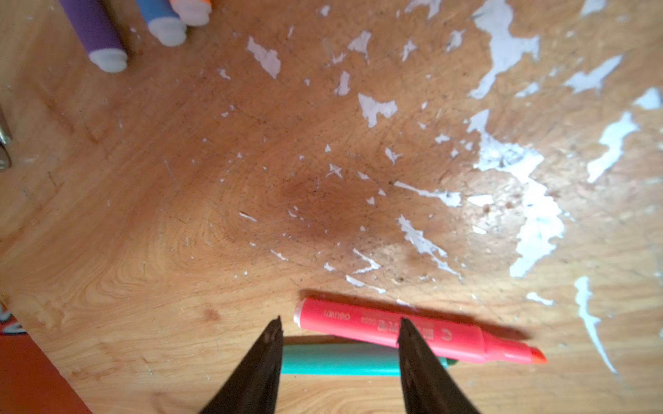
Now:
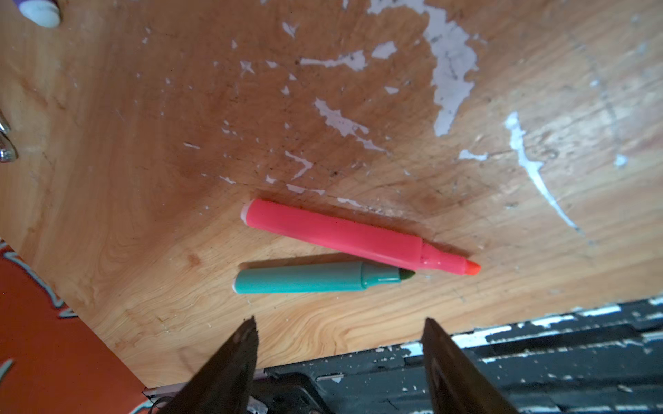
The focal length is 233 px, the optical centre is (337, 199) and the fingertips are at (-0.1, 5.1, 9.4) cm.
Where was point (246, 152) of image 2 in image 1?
[309, 238]
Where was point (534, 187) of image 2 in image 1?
[587, 335]
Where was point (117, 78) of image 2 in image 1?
[177, 134]
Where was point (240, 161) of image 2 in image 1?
[299, 244]
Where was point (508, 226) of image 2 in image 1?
[557, 360]
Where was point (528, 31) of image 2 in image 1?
[613, 223]
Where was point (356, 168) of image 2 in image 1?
[425, 281]
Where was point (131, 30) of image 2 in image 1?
[211, 101]
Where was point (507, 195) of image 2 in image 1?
[562, 335]
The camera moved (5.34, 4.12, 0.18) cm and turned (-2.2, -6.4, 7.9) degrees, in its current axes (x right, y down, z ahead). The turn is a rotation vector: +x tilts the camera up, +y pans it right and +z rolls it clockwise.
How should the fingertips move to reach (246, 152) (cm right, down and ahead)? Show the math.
Same point in image 1: (309, 238)
Lens distortion: small
Without the rotation = (309, 238) rotated by (2.2, 6.4, -7.9) degrees = (340, 230)
Parallax in x = 340 - 246 = 94 px
Pixels from centre = 340 - 337 = 3 px
Depth = (focal length × move right - pixels from centre × move ahead) / parallax = (233 × 5.34 - 3 × 0.18) / 94 = (1244.22 - 0.54) / 94 = 1243.68 / 94 = 13.2 cm
Right of the camera ≈ -5.2 cm
Down from the camera ≈ -2.5 cm
From the fingertips = (right, down, depth) - fingertips = (-5.2, -2.5, 13.2) - (-0.1, 5.1, 9.4) = (-5.1, -7.6, 3.8) cm
Would closing now pinch that exact spot? no
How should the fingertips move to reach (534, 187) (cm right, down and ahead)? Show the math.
Same point in image 1: (587, 335)
Lens distortion: small
Without the rotation = (587, 335) rotated by (2.2, 6.4, -7.9) degrees = (664, 300)
Parallax in x = 664 - 534 = 130 px
Pixels from centre = 664 - 337 = 327 px
Depth = (focal length × move right - pixels from centre × move ahead) / parallax = (233 × 5.34 - 327 × 0.18) / 130 = (1244.22 - 58.86) / 130 = 1185.36 / 130 = 9.1 cm
Right of the camera = (x - centre x) × depth / focal length = (534 - 337) × 9.1 / 233 = 7.7 cm
Down from the camera = (y - centre y) × depth / focal length = (187 - 199) × 9.1 / 233 = -0.5 cm
From the fingertips = (right, down, depth) - fingertips = (7.7, -0.5, 9.1) - (-0.1, 5.1, 9.4) = (7.8, -5.6, -0.3) cm
Would closing now pinch that exact spot? no
